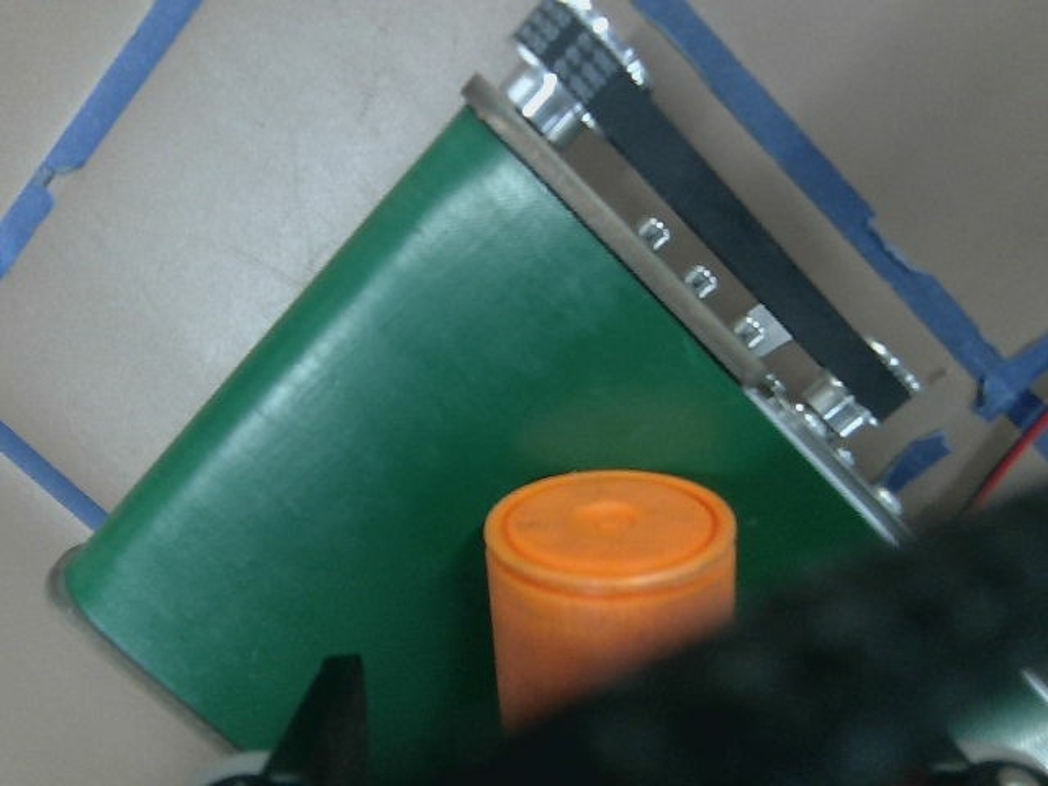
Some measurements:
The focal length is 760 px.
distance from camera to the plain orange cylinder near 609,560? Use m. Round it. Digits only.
0.13
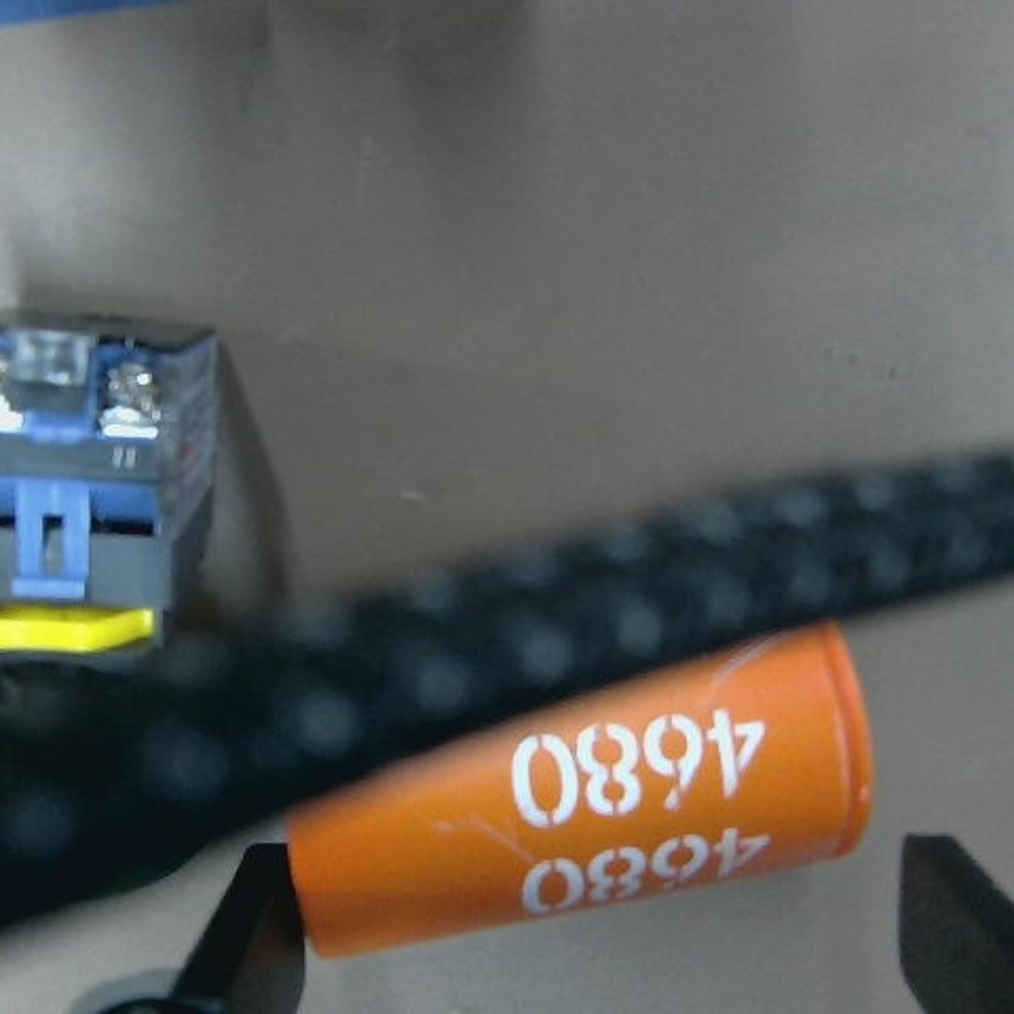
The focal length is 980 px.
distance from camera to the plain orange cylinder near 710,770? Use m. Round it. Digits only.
0.14
